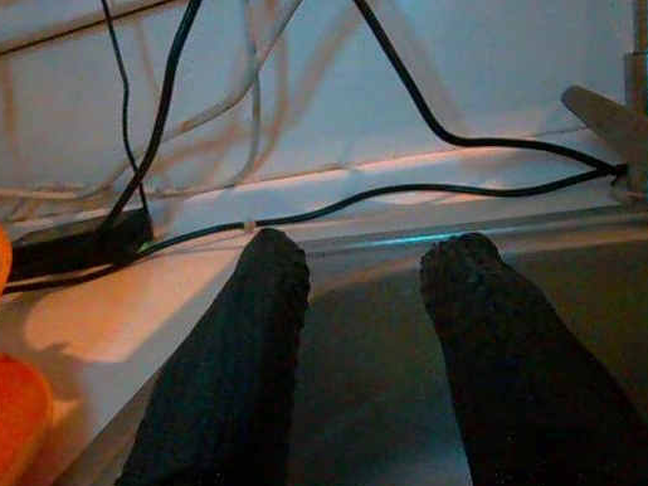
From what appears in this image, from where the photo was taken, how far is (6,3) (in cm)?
40.6

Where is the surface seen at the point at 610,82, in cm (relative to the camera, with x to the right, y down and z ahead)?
(19.4, -10.8, 32.5)

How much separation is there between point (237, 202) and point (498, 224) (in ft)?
0.737

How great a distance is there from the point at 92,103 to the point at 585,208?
1.347ft

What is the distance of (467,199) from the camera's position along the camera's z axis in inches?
14.49

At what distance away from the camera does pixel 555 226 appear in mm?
303

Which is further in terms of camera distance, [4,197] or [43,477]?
[4,197]

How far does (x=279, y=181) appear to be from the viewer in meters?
0.423

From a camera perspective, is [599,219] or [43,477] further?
[599,219]

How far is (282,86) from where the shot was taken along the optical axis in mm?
394

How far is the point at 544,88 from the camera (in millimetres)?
341

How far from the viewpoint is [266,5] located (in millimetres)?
366

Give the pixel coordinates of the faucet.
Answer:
(643, 108)

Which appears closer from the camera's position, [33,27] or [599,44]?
[599,44]

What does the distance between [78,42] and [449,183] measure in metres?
0.336

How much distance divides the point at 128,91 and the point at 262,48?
17.2 cm

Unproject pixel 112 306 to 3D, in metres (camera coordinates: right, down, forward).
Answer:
(-0.149, 0.045, 0.355)

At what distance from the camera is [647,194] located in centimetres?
29.5
